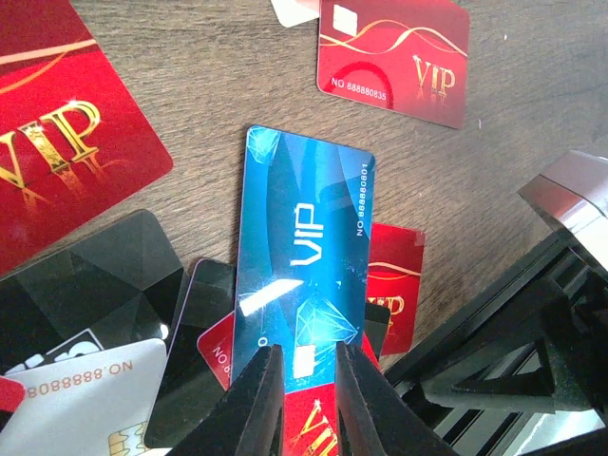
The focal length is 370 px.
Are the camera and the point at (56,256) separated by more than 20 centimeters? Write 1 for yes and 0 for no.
0
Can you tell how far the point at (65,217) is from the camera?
around 8.7 centimeters
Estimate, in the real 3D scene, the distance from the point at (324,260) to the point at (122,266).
around 6.4 centimeters
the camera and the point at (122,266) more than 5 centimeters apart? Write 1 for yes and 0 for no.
1
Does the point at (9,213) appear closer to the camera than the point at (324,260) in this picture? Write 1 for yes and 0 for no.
1
